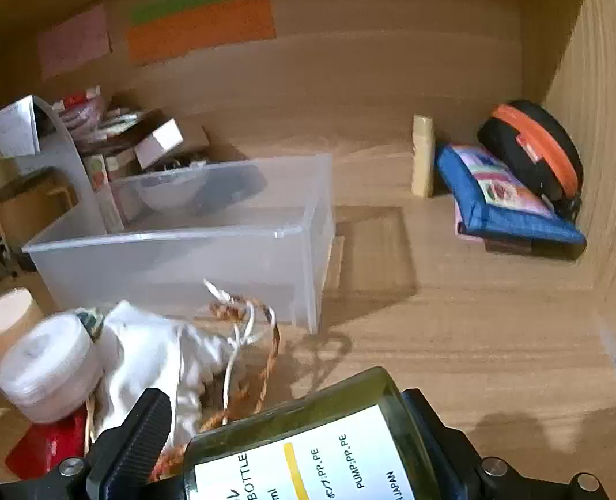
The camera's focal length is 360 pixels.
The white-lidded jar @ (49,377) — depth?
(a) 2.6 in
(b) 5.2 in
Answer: (b) 5.2 in
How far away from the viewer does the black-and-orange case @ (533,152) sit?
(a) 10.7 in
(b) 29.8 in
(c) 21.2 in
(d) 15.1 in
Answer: (a) 10.7 in
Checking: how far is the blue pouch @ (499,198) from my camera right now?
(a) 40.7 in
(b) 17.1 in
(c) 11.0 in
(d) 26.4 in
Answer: (c) 11.0 in
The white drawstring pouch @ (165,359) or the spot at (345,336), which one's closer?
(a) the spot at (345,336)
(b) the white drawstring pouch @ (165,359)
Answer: (b) the white drawstring pouch @ (165,359)
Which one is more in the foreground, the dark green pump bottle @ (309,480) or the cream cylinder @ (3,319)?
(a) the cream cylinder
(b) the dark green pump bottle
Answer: (b) the dark green pump bottle
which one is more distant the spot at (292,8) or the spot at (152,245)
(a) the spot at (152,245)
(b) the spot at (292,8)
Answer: (b) the spot at (292,8)
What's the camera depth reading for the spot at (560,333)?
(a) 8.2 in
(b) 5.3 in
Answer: (a) 8.2 in
